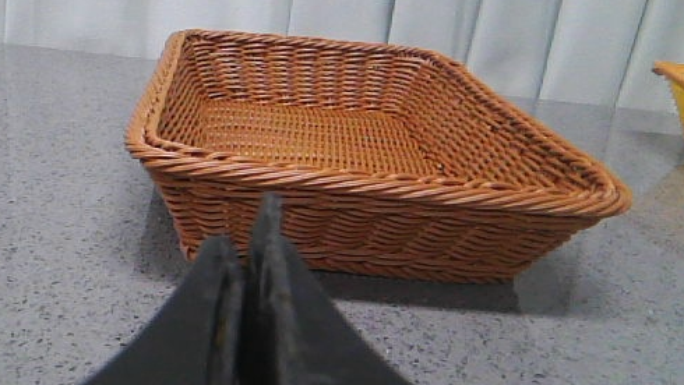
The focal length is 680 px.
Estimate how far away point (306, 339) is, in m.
0.077
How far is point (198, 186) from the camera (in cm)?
30.2
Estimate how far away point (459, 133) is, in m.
0.488
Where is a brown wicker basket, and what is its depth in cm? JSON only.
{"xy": [365, 195], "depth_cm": 30.0}
